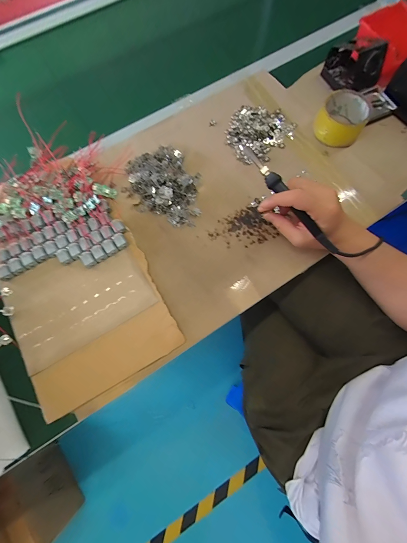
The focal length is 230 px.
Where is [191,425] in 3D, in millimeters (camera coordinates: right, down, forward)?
(-53, 677, 1028)

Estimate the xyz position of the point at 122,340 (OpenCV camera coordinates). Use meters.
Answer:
(-0.121, 0.103, 0.348)

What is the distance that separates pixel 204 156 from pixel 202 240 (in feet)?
0.577

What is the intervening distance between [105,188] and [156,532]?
125.9 centimetres

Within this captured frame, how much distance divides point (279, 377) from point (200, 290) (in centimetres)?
25.2

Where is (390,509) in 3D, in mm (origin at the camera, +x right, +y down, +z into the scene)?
(142, 181, 178)

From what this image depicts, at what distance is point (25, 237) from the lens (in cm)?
38.1

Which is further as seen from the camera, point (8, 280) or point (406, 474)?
point (8, 280)

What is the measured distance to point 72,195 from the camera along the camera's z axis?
1.301 ft

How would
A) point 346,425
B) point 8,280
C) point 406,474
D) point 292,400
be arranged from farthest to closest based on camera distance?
point 292,400
point 8,280
point 346,425
point 406,474

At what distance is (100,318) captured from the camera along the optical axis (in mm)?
357

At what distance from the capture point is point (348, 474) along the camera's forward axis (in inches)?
9.62

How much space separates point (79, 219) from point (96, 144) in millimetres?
166

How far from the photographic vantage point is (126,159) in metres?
0.448

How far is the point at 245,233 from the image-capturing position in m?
0.403

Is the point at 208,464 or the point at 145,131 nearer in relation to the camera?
the point at 145,131

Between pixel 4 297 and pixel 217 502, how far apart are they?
1.088 m

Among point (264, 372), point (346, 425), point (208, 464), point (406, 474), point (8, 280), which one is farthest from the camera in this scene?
point (208, 464)

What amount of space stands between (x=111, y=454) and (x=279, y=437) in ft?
2.932

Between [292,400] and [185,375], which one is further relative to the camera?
[185,375]

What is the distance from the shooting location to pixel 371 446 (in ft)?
0.753

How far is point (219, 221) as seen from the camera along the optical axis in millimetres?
411

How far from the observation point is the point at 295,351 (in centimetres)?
47.7
